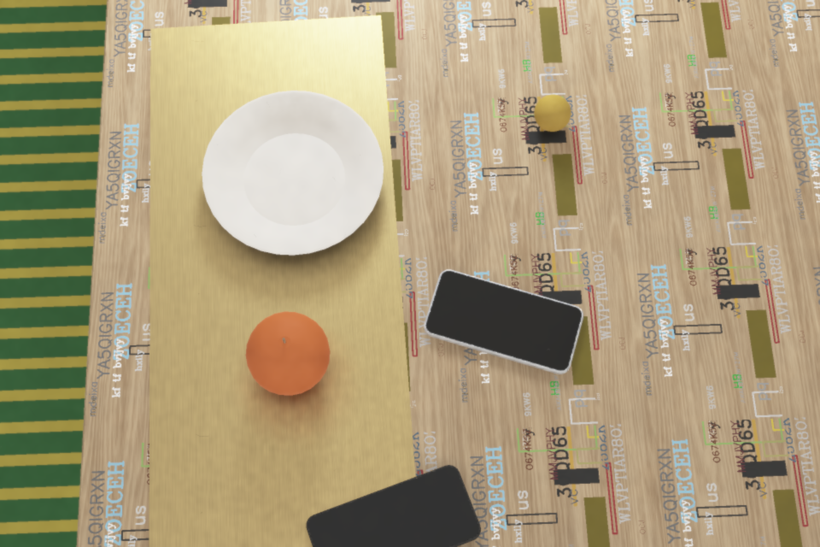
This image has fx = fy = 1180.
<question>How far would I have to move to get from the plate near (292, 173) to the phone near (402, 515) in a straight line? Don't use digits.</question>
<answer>thirty-eight centimetres</answer>
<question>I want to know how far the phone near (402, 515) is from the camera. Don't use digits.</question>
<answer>one hundred fourteen centimetres</answer>
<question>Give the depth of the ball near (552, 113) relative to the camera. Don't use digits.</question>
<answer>one hundred twenty-six centimetres</answer>
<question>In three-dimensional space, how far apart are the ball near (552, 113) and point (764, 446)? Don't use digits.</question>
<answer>forty-one centimetres</answer>
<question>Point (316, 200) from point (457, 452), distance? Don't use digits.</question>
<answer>thirty-one centimetres</answer>
